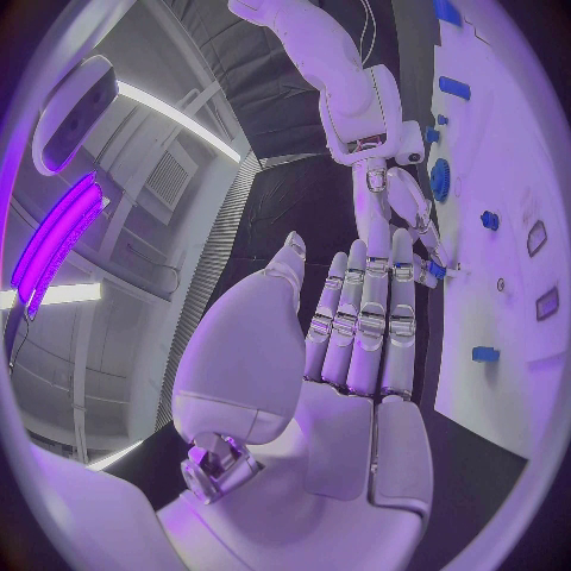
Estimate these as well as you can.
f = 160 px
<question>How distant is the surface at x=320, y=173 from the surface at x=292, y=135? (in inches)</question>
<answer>14.6in</answer>
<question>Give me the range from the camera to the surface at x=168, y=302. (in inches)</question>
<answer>58.7in</answer>
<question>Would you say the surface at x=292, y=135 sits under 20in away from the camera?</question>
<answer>No</answer>
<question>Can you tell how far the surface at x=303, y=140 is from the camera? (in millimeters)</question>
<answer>1104mm</answer>
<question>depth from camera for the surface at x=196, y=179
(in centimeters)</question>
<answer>189.3cm</answer>
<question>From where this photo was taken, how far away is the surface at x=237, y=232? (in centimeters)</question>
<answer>131.8cm</answer>
